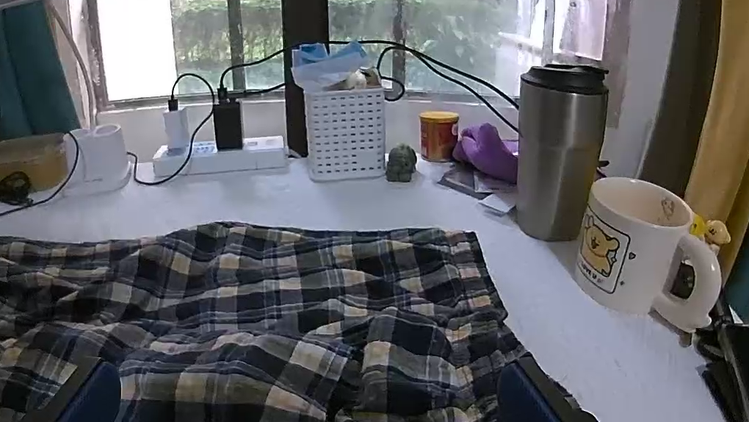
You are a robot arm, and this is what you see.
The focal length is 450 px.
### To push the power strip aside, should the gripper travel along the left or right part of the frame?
left

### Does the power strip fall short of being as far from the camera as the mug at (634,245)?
no

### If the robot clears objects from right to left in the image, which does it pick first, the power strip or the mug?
the mug

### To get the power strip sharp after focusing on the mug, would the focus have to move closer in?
no

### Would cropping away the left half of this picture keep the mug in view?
yes

